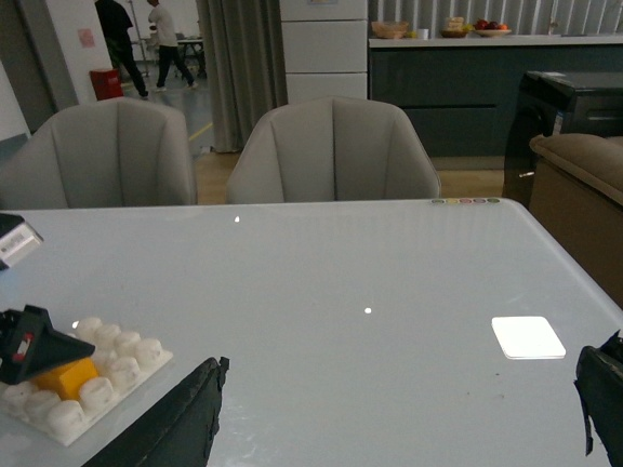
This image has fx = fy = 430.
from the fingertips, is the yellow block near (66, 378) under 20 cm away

no

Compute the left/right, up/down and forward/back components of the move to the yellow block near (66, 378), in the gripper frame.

left 26.0 cm, down 21.1 cm and forward 20.3 cm

